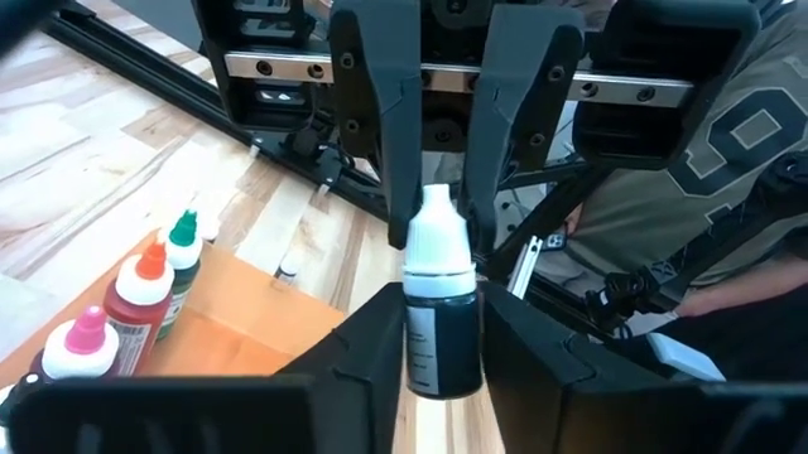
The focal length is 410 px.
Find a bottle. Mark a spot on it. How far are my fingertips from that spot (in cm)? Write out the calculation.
Where the fingertips would meet: pixel (445, 302), depth: about 11.0 cm
Bottle: pixel (445, 365), depth: about 9.2 cm
Ahead = object depth - fingertip depth = 9.2 - 11.0 = -1.8 cm
Right of the fingertips: about -0.2 cm
Down from the fingertips: about 1.1 cm
Straight-line distance = sqrt(ahead^2 + right^2 + down^2) = sqrt((-1.8)^2 + (-0.2)^2 + 1.1^2) = 2.1 cm
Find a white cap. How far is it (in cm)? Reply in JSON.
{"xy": [438, 265], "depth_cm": 9.3}
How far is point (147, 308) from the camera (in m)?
0.23
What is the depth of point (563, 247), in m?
1.01
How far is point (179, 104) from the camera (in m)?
0.54
